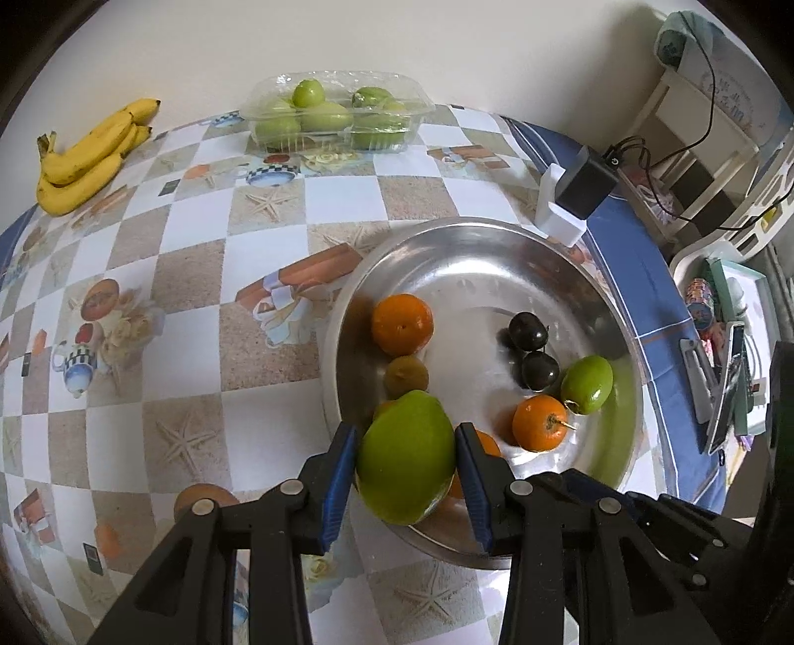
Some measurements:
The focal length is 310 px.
Query: Measured lengthwise in real life, which is shorter, the dark round fruit near (527, 332) or the green fruit near (406, 455)?
A: the dark round fruit
B: the green fruit
Result: A
Query: In image coordinates, is the dark round fruit near (527, 332) located right or left of the green fruit near (406, 455)?
A: left
B: right
Result: B
Query: Would getting the plastic box near (381, 126) to the green fruit near (406, 455) involve moving it closer to the camera or farther from the camera?
A: farther
B: closer
Result: B
Query: In the image, should the dark round fruit near (527, 332) move up or down to reach the green fruit near (406, 455)?
A: down
B: up
Result: A
